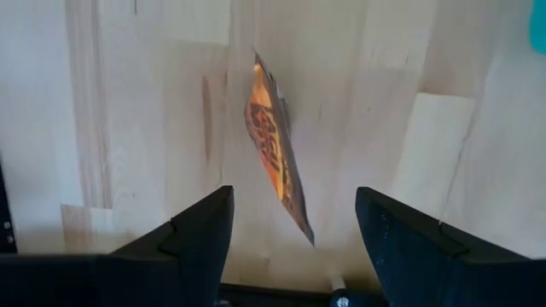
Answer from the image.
What's the range from the camera to the point at (451, 104)? 20.6 centimeters
Give me the range from the camera to the point at (205, 61). 20.4 centimeters
If you measured straight from the point at (56, 147) to the point at (451, 104) with a ruler, what would you get? 31.6 centimeters
How long would a straight line from the point at (270, 41) to the point at (424, 163) be? 15.3 centimeters
Between the point at (270, 41) and the point at (56, 147), which is nearer the lens? The point at (270, 41)
between the point at (435, 89) and the point at (102, 199) which is further from camera The point at (102, 199)
Depth reading at the point at (424, 163)? 22.0 centimeters
